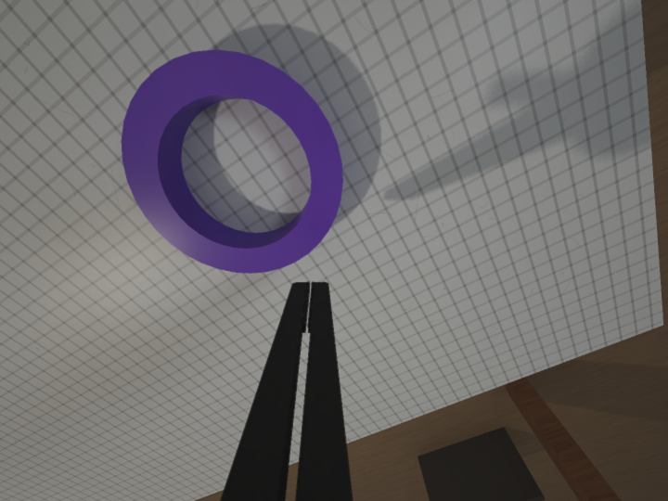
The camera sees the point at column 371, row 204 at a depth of 6.6 in.
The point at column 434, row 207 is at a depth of 6.7 in.
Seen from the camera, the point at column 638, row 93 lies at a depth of 5.7 in.
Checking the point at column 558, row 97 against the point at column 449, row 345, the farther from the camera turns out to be the point at column 449, row 345.
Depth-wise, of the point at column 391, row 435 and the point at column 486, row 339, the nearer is the point at column 486, row 339.
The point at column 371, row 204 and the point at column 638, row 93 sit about 6.0 in from each other.
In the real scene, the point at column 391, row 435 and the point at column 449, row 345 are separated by 68.7 in, point to point.
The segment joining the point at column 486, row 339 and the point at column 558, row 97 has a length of 6.8 in.
